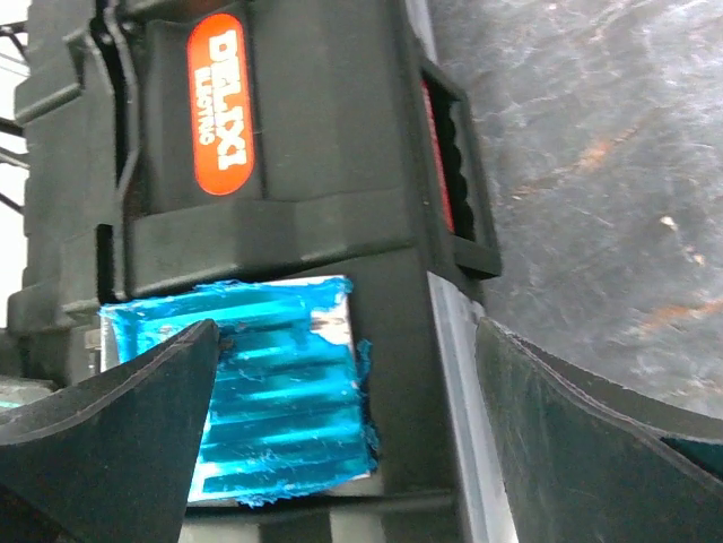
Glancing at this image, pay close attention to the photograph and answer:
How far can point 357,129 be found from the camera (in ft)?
0.570

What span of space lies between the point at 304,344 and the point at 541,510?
0.082 metres

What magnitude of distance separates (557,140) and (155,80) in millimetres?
230

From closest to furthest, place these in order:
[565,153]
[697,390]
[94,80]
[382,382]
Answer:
[382,382]
[94,80]
[697,390]
[565,153]

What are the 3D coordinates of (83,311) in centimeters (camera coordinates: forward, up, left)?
(17.4, -1.5, 10.1)

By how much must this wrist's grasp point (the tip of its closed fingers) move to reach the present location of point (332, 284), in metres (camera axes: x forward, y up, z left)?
(0.007, 0.013, 0.005)

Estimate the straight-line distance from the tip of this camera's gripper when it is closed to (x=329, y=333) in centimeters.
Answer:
0.8

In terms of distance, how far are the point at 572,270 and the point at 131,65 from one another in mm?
250

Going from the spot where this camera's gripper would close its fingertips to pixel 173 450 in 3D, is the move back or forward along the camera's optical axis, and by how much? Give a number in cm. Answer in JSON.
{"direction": "back", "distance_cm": 3.9}

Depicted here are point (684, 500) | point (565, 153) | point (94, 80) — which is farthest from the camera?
point (565, 153)

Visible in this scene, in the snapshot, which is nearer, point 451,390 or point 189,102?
point 451,390

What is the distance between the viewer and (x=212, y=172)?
0.183 meters

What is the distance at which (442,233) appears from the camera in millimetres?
186

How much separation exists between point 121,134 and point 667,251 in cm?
27.2

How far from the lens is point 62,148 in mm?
239

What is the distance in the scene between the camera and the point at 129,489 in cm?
8.9

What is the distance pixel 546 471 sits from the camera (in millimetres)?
97

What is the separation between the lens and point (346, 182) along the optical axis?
0.169 meters

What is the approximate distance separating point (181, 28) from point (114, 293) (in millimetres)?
114

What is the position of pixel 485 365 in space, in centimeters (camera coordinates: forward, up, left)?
(13.8, -2.7, -3.5)

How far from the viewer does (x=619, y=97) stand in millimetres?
283

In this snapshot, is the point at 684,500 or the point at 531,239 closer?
the point at 684,500

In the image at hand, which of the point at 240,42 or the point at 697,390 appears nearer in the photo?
the point at 240,42

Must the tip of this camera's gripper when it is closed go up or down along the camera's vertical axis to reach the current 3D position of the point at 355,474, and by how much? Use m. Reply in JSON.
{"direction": "down", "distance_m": 0.043}

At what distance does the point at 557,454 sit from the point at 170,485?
3.26 inches

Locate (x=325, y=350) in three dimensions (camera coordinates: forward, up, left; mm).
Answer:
(154, -25, 11)

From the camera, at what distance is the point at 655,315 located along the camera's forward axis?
26.2 centimetres
